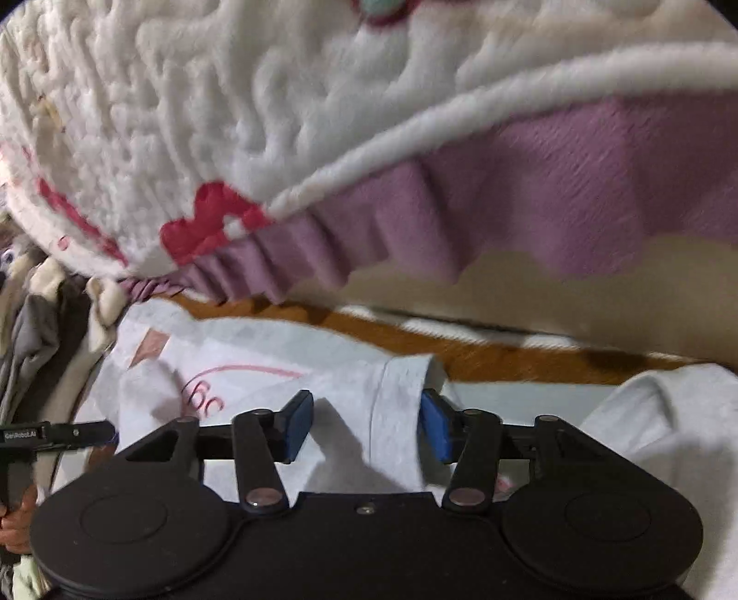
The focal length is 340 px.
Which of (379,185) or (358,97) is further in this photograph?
(379,185)

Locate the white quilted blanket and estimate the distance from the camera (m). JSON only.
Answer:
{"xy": [231, 115], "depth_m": 0.102}

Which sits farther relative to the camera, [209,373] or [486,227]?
[209,373]

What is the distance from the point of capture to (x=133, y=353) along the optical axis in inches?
13.71

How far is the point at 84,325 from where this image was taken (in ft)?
1.274

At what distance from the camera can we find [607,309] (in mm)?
109

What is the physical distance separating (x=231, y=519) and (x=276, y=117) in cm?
11.3

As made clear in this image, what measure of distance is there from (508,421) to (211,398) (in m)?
0.208

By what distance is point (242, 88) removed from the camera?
0.295 ft

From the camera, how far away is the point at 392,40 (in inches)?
2.37

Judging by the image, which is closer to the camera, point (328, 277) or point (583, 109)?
point (583, 109)

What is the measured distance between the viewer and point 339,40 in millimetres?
65

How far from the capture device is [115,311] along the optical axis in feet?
1.389

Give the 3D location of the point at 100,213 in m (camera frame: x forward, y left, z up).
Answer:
(0.268, 0.276, 0.111)

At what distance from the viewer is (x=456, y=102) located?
68 mm

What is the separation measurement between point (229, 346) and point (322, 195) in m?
0.186

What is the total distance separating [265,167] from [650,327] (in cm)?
16.9

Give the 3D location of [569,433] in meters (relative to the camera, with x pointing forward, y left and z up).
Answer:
(0.078, -0.056, -0.031)
